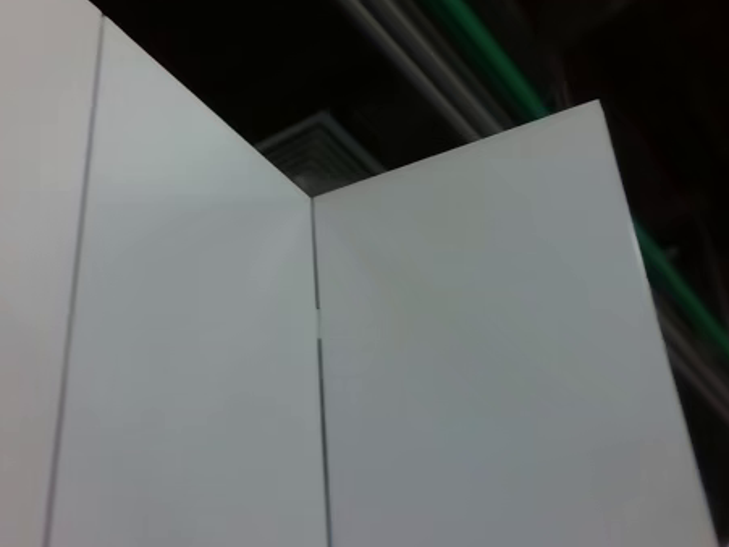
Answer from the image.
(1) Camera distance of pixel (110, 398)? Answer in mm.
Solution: 791 mm, roughly.
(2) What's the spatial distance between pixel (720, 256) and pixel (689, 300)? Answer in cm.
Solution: 38.0 cm
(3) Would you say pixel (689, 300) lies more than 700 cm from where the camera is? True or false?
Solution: False.
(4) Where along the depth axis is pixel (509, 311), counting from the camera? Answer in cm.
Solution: 103.2 cm.
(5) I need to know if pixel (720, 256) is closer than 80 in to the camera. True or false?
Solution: False.
